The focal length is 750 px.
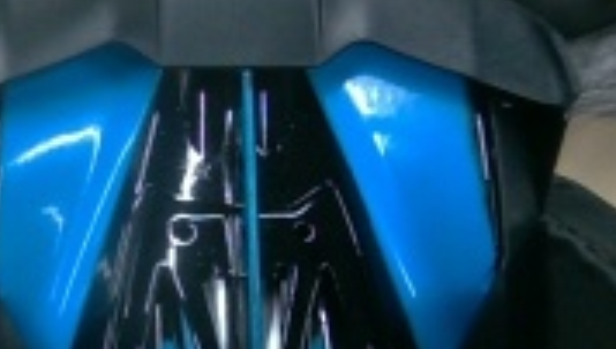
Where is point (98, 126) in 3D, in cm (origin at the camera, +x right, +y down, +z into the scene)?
(-2.1, -0.5, 7.2)

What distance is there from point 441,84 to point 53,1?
0.130ft

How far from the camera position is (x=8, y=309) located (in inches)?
2.76

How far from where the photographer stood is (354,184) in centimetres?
7.7

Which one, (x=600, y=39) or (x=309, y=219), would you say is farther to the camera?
(x=600, y=39)

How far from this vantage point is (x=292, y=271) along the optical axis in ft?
0.25

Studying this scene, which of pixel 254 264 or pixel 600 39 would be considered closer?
pixel 254 264

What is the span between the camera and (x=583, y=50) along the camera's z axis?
0.15 meters

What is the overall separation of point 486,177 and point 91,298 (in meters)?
0.04

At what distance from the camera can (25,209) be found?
0.07 m

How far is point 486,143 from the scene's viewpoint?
80 millimetres

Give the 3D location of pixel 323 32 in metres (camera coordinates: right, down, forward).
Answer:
(0.001, -0.014, 0.075)

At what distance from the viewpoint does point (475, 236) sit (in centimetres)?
7.9

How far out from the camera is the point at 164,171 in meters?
0.07

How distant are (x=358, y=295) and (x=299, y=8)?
0.096 feet

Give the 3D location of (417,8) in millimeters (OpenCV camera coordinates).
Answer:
(10, -16, 77)

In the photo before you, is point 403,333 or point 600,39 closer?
point 403,333

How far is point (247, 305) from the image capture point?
75 millimetres

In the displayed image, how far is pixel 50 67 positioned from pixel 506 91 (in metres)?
0.04

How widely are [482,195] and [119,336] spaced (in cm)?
3.9

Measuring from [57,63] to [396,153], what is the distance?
0.04m
